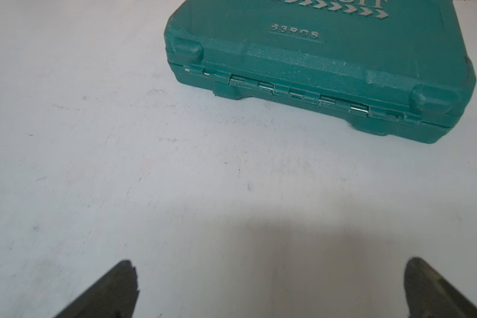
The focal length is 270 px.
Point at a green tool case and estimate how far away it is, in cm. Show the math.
Position in the image: (316, 53)
Opposite edges: (170, 16), (472, 65)
Span in the image = √((472 - 170)² + (65 - 16)²) = 306 px
Real span ≈ 23.7 cm
Distance from the camera = focal length × real span / span in the image = 270 × 23.7 / 306 = 20.9 cm
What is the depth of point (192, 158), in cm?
20.6
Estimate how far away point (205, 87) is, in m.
0.246
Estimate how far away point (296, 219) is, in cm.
17.8
